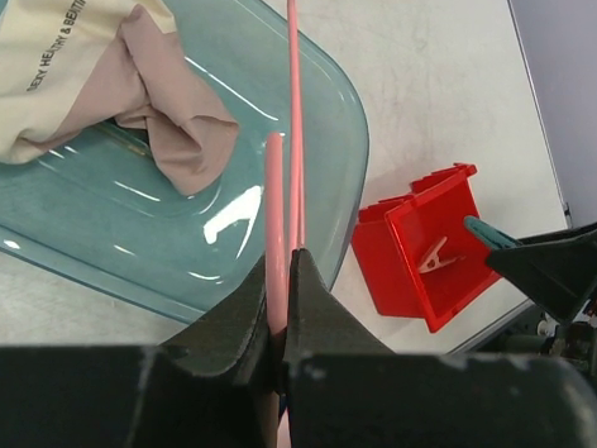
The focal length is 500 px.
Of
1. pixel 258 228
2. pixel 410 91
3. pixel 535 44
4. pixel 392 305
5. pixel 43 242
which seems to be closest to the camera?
pixel 43 242

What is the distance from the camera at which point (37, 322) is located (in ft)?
1.15

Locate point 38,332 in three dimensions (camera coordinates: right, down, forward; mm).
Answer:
(-180, 75, 350)

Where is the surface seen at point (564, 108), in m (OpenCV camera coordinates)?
(0.422, -0.183, 0.767)

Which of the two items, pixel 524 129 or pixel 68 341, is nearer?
pixel 68 341

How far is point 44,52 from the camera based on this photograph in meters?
0.34

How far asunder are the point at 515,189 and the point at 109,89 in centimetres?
55.8

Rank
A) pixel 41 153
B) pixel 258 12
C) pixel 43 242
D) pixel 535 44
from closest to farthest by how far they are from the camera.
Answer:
pixel 41 153, pixel 43 242, pixel 258 12, pixel 535 44

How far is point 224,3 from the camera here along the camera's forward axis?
38.3 cm

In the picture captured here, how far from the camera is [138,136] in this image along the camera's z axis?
392 mm

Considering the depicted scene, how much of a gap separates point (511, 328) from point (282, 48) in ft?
1.49

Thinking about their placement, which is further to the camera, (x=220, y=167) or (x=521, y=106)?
(x=521, y=106)

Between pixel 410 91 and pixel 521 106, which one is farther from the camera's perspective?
pixel 521 106

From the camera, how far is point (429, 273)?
0.55 m

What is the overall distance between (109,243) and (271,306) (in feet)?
1.03

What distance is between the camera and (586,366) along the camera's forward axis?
0.50m

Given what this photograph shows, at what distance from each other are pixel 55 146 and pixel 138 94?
6.6 centimetres

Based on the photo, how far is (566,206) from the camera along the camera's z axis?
2.569ft

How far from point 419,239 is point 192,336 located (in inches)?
19.71

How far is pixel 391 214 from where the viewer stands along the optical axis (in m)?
0.44

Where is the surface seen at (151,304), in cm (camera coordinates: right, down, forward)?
(-8.8, 4.8, 30.2)

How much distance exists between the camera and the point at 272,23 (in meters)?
0.39

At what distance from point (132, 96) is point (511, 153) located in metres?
0.54
